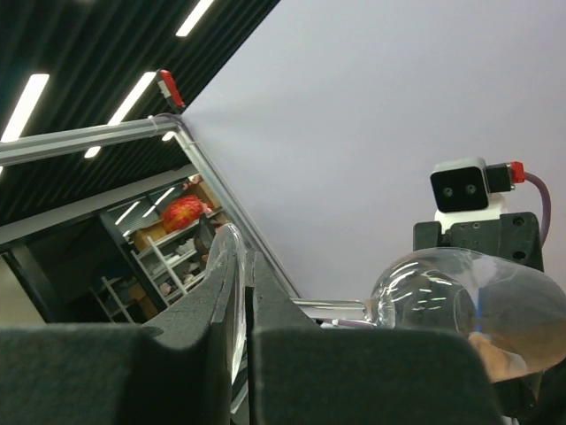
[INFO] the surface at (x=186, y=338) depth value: 67 millimetres.
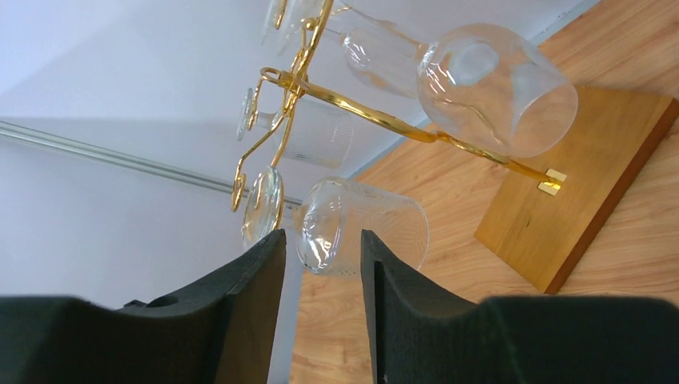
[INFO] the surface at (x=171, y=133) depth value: 846 millimetres.
